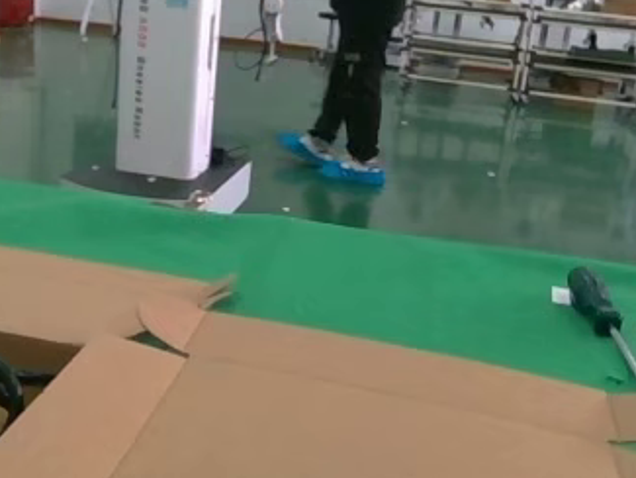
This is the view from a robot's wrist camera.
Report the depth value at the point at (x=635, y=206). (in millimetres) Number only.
3701
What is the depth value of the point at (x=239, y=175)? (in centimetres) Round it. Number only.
277
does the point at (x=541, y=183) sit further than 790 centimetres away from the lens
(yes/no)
No
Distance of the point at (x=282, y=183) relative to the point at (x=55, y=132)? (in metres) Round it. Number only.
1.37
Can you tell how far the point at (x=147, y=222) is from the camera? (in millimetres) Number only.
775
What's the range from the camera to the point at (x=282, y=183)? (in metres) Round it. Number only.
3.45
